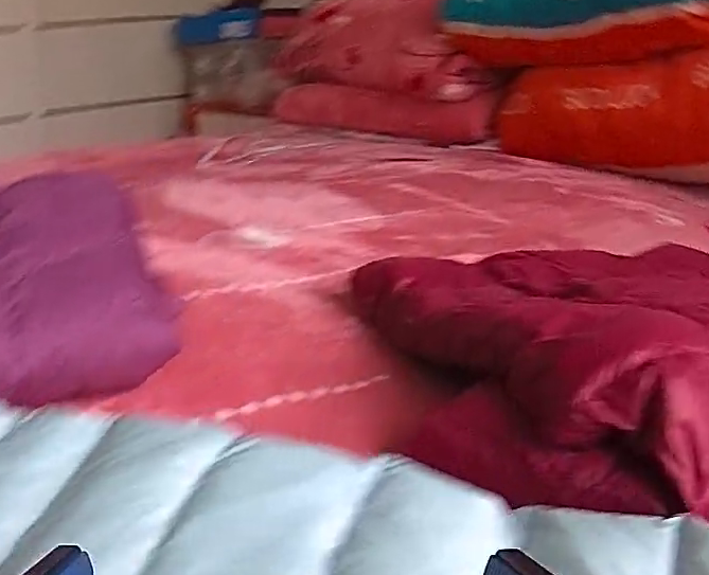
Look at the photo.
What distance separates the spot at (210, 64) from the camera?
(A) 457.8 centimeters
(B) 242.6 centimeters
(B) 242.6 centimeters
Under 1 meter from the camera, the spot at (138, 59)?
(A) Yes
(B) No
(B) No
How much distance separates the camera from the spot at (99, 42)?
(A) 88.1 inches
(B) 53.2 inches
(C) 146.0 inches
(A) 88.1 inches
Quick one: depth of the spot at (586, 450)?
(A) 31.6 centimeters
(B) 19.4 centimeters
(A) 31.6 centimeters
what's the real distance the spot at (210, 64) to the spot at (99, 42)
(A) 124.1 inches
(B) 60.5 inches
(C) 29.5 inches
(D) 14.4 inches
(D) 14.4 inches
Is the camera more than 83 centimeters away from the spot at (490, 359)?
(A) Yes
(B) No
(B) No
